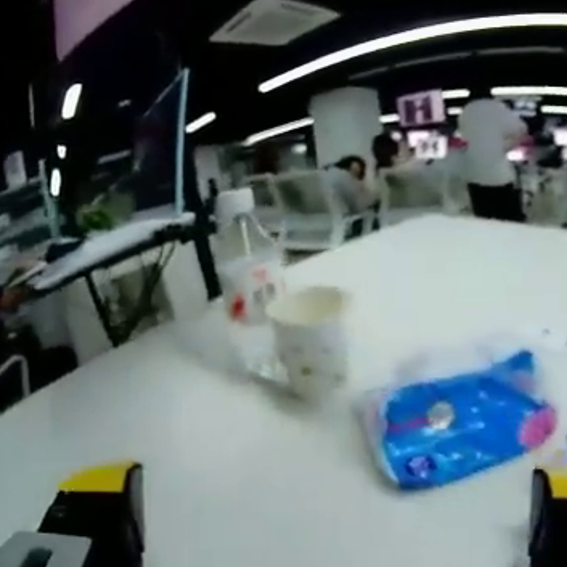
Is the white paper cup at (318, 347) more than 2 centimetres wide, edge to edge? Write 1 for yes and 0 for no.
1
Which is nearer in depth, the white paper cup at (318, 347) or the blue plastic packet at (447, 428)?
the blue plastic packet
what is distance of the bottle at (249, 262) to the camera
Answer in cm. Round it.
28 centimetres
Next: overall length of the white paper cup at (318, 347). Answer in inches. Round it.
4 inches
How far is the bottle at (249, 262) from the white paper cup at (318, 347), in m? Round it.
0.09 metres
